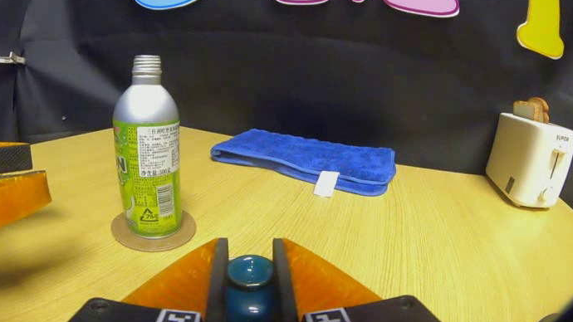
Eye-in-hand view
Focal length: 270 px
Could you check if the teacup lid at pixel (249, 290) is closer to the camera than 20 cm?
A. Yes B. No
A. Yes
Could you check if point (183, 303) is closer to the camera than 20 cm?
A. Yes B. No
A. Yes
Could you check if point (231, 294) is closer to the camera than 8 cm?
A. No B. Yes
A. No
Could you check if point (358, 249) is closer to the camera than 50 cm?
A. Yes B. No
A. Yes
